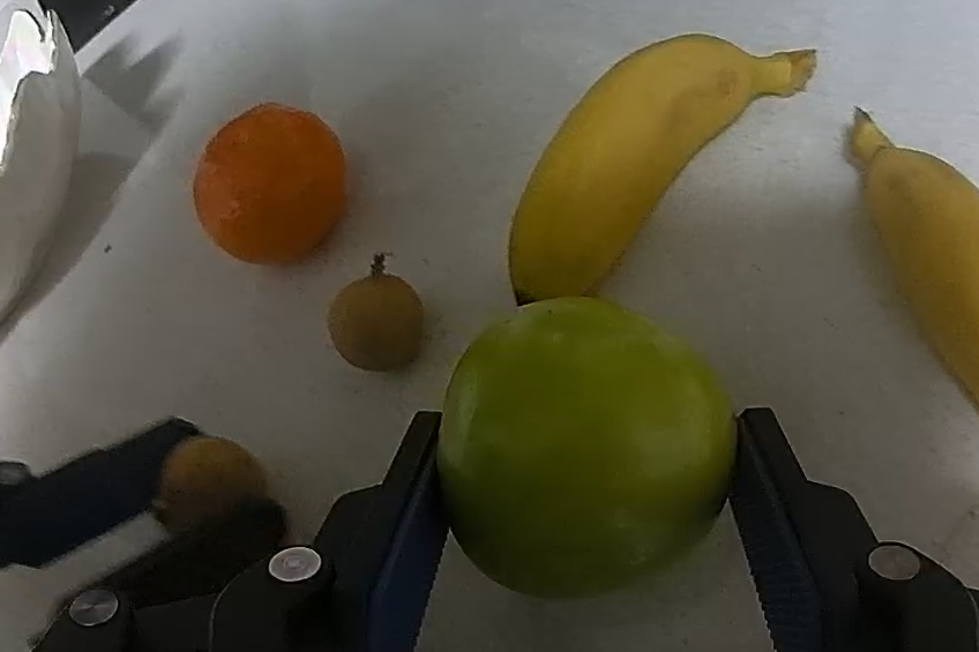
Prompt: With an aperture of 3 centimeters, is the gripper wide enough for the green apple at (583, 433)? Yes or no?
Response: No.

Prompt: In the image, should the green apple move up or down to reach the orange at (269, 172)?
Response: up

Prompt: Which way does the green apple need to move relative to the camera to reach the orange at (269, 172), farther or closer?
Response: farther

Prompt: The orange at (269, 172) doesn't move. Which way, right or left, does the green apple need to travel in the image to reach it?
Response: left

